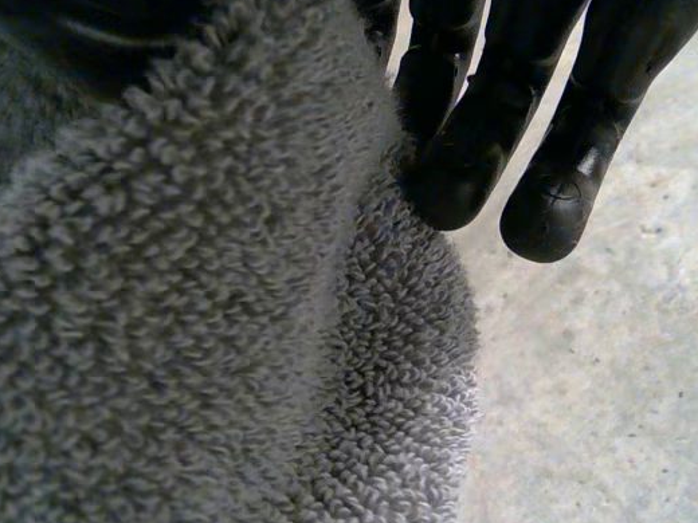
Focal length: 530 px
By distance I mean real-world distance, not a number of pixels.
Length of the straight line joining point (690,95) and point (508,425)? around 48.4 cm
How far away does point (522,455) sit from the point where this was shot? around 66.3 cm
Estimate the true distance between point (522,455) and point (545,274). around 23.6 cm
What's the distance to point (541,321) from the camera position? around 67.9 cm
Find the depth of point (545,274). around 68.7 cm
